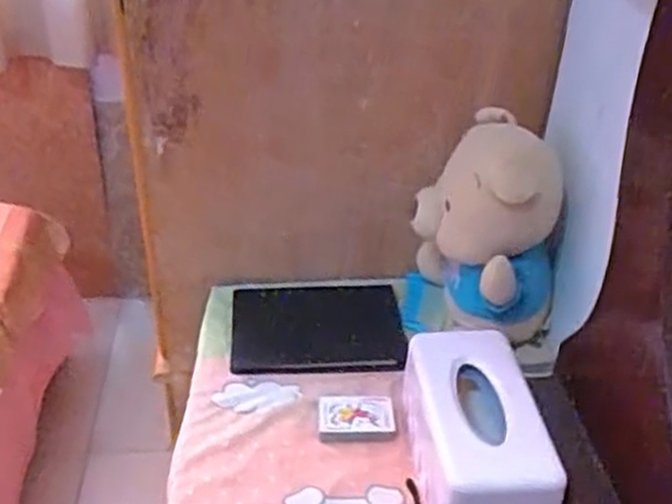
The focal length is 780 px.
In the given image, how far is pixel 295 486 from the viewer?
2.841ft

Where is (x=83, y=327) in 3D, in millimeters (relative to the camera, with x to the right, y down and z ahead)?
(-679, 203, 2060)

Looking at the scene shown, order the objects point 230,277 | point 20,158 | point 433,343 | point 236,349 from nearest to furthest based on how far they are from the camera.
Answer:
point 433,343
point 236,349
point 230,277
point 20,158

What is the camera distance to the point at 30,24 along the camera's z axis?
1773 millimetres

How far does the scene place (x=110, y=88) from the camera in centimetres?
188.1

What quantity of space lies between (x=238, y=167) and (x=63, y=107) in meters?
0.981

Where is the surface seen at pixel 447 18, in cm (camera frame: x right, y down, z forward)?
(13.4, -28.3, 96.6)

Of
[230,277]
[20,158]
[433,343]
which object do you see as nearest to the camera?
[433,343]

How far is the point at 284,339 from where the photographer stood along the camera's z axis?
1.065 metres

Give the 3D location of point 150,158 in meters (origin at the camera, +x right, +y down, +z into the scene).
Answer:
(-0.249, -0.126, 1.040)

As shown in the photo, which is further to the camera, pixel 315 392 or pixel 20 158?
pixel 20 158

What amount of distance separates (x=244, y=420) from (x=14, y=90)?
1269 millimetres

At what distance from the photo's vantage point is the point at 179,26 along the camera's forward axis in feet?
3.158

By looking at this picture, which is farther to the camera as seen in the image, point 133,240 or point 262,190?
point 133,240

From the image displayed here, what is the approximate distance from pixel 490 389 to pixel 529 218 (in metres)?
0.202

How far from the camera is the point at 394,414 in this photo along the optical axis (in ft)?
3.135

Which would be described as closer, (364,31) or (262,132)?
(364,31)

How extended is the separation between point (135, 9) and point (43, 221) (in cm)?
100.5

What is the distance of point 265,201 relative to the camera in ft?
3.674

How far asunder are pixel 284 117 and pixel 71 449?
3.845 ft

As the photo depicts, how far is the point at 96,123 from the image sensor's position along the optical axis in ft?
6.326

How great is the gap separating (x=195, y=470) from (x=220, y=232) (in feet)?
1.294

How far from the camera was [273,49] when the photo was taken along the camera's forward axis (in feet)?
3.241
